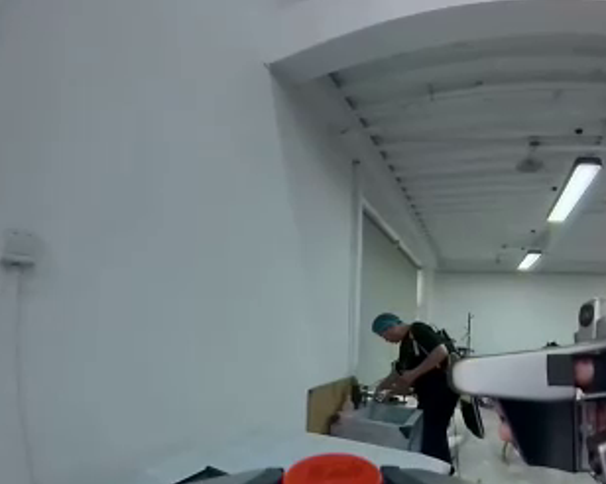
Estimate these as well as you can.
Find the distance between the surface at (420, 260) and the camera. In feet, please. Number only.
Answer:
16.3
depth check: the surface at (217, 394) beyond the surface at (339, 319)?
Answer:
No.
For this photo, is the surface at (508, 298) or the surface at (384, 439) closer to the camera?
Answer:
surface at (384, 439)
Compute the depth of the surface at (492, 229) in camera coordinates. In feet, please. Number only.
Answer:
13.0
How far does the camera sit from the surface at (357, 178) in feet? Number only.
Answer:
8.0
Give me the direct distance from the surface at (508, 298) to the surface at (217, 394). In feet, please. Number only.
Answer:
17.9
